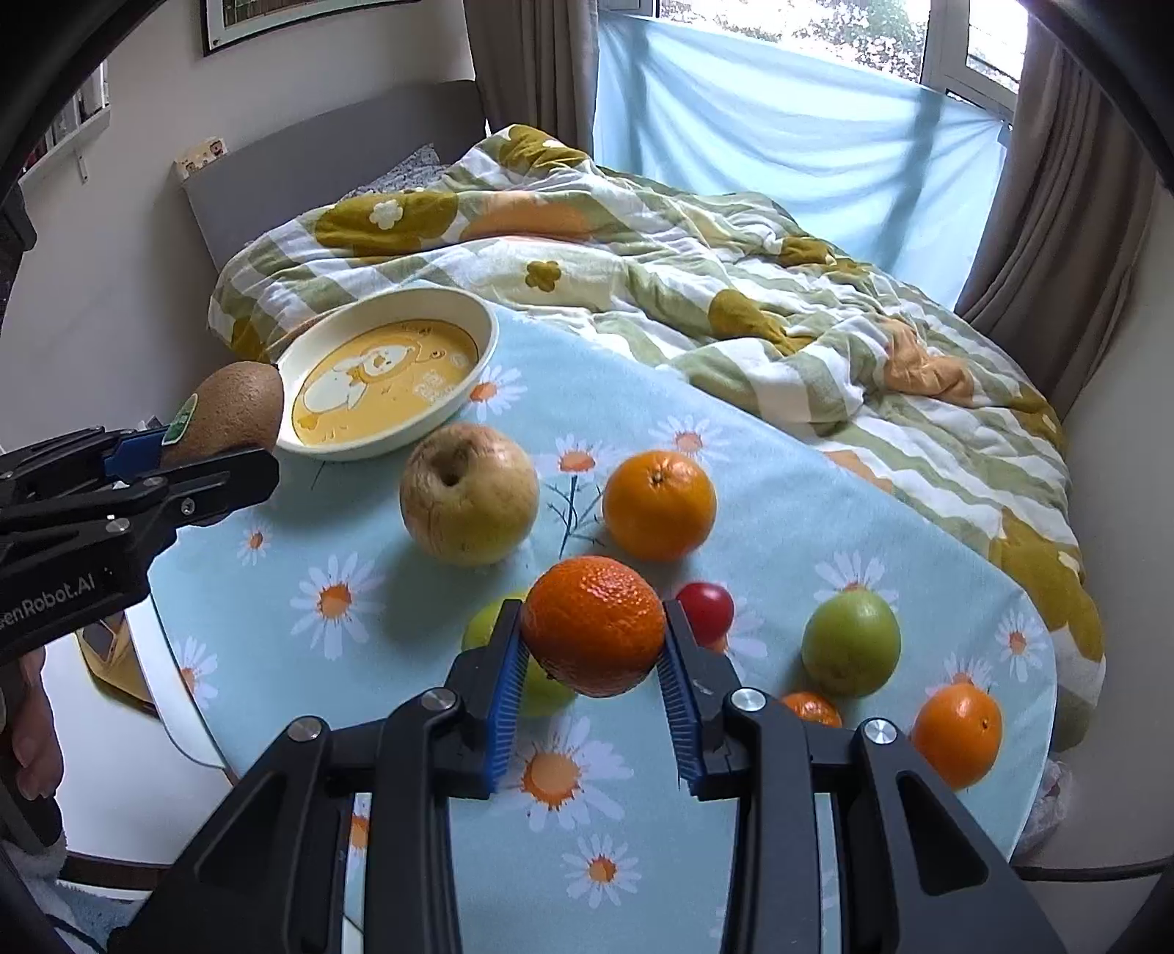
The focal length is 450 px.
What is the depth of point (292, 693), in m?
0.190
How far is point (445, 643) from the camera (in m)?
0.213
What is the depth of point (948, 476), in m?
0.496
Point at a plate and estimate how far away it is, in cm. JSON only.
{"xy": [485, 346], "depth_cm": 31.4}
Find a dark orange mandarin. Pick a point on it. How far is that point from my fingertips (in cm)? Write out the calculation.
Where the fingertips would meet: at (591, 626), depth ≈ 12.9 cm
Dark orange mandarin: at (593, 624), depth ≈ 9.5 cm
Ahead = object depth − fingertip depth = 9.5 − 12.9 = -3.4 cm
Right of the fingertips ≈ 0.0 cm
Down from the fingertips ≈ -1.0 cm
Straight-line distance = √(ahead² + right² + down²) = √((-3.4)² + 0.0² + (-1.0)²) = 3.5 cm
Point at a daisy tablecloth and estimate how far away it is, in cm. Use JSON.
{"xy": [734, 470], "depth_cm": 27.5}
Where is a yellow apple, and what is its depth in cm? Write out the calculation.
Location: (469, 494)
Edges: (432, 554), (505, 436)
Size in the image = √((505 − 432)² + (554 − 436)²) = 139 px
True size ≈ 6.6 cm
Depth = focal length × true size / size in the image = 450 × 6.6 / 139 = 21.4 cm
